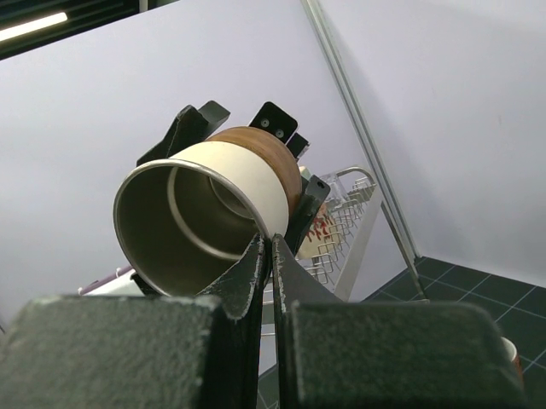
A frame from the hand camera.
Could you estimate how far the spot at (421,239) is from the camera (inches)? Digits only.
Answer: 40.0
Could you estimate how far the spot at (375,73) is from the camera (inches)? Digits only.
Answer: 33.6
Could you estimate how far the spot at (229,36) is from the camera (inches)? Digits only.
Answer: 32.7
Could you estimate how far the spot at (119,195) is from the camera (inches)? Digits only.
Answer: 5.9
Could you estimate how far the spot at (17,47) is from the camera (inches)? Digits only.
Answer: 94.7
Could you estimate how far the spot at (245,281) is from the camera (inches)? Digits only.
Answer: 3.8
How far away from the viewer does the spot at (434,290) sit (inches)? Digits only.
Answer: 34.0
